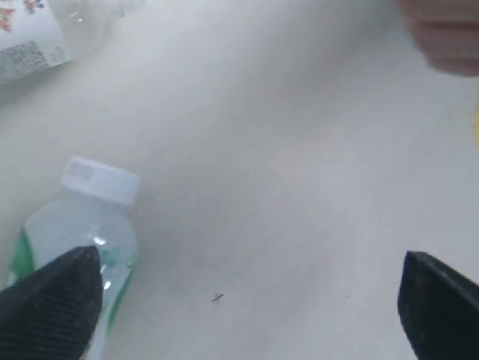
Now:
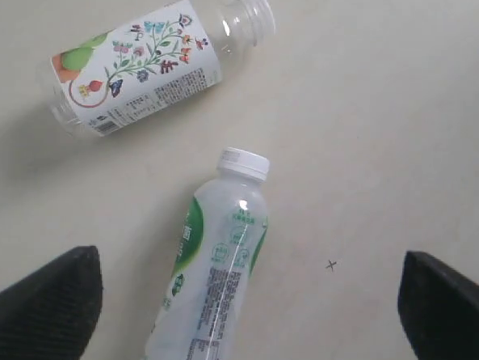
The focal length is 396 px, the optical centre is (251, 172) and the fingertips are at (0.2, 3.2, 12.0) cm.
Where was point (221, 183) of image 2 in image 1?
[65, 209]
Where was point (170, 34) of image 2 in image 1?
out of view
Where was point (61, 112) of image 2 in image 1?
out of view
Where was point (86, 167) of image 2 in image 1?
out of view
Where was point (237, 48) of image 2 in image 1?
[93, 18]
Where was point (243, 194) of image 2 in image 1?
[98, 226]
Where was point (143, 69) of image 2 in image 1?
out of view
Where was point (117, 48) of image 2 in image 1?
out of view
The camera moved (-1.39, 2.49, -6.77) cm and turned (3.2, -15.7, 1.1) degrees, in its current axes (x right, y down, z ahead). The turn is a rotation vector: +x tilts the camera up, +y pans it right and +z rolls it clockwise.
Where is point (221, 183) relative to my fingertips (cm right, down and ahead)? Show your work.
In image 1: (65, 209)
Lens distortion: small
With the camera's turn undone = (65, 209) rotated by (-3.2, 15.7, -1.1) degrees = (185, 230)
Disparity in y = 230 - 183 = 47 px
Pixels from centre = 230 - 172 = 58 px
Depth = (focal length * move down - pixels from centre * move ahead) / disparity = (396 * 2.49 - 58 * (-6.77)) / 47 = (986.04 - (-392.66)) / 47 = 1378.7 / 47 = 29.3 cm
Right of the camera = (x - centre x) * depth / focal length = (221 - 251) * 29.3 / 396 = -2.2 cm
Down from the camera = (y - centre y) * depth / focal length = (183 - 172) * 29.3 / 396 = 0.8 cm
From the fingertips = (right, down, depth) - fingertips = (-2.2, 0.8, 29.3) - (0.2, 3.2, 12.0) = (-2.4, -2.4, 17.3) cm
Would closing now pinch that exact spot? no
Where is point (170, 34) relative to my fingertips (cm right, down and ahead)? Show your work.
In image 1: out of view, so can't triangulate
Depth by eye ~ 28.7 cm
Right of the camera = (x - centre x) * depth / focal length = (170 - 251) * 28.7 / 396 = -5.9 cm
Down from the camera = (y - centre y) * depth / focal length = (34 - 172) * 28.7 / 396 = -10.0 cm
From the fingertips = (right, down, depth) - fingertips = (-5.9, -10.0, 28.7) - (0.2, 3.2, 12.0) = (-6.1, -13.2, 16.7) cm
Would closing now pinch that exact spot? no
